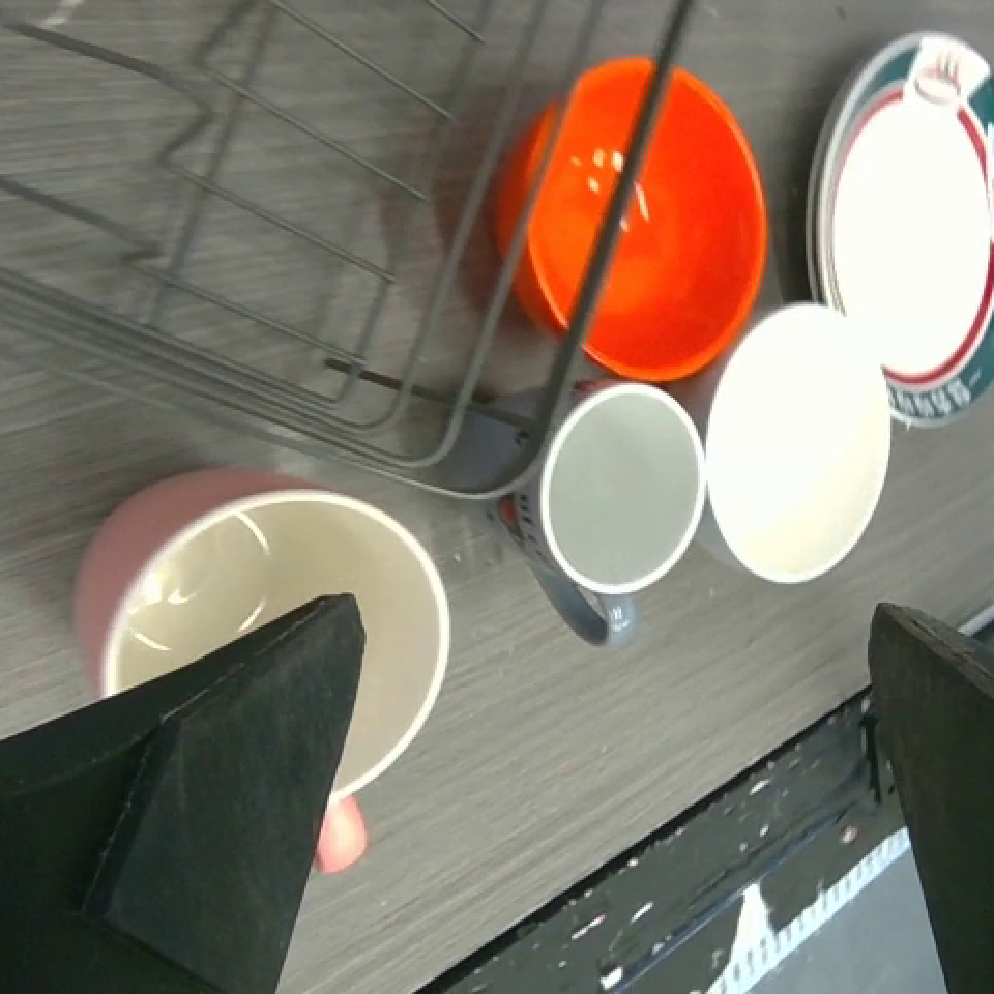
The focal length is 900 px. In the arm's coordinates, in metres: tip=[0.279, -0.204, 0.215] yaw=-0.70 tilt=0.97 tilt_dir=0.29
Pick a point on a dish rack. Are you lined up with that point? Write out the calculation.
Dish rack: pixel (210, 249)
Going straight down, the gripper lands at: (349, 532)
Error right in the picture ≈ -0.009 m
Error up in the picture ≈ 0.082 m
Picture right, in the arm's axes = (cos(yaw), sin(yaw)) = (cos(-0.70), sin(-0.70)) = (0.765, -0.644)
Picture up, in the arm's axes = (-sin(yaw), cos(yaw)) = (0.644, 0.765)
Move = error right × picture right + error up × picture up = -0.009 × (0.765, -0.644) + 0.082 × (0.644, 0.765) = (0.046, 0.069) m
New position = tip + move = (0.279, -0.204) + (0.046, 0.069) = (0.325, -0.135) m
Length of the move = √(0.046² + 0.069²) = 0.083 m
Lined up (within 0.02 m)? 0.083 ≥ 0.02, so no
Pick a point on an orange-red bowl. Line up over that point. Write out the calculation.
Orange-red bowl: pixel (690, 247)
Going straight down, the gripper lands at: (349, 532)
Error right in the picture ≈ 0.163 m
Error up in the picture ≈ 0.095 m
Picture right, in the arm's axes = (cos(yaw), sin(yaw)) = (cos(-0.70), sin(-0.70)) = (0.765, -0.644)
Picture up, in the arm's axes = (-sin(yaw), cos(yaw)) = (0.644, 0.765)
Move = error right × picture right + error up × picture up = 0.163 × (0.765, -0.644) + 0.095 × (0.644, 0.765) = (0.186, -0.032) m
New position = tip + move = (0.279, -0.204) + (0.186, -0.032) = (0.465, -0.236) m
Length of the move = √(0.186² + (-0.032)²) = 0.189 m
Lined up before the move (within 0.02 m)? 0.189 ≥ 0.02, so no
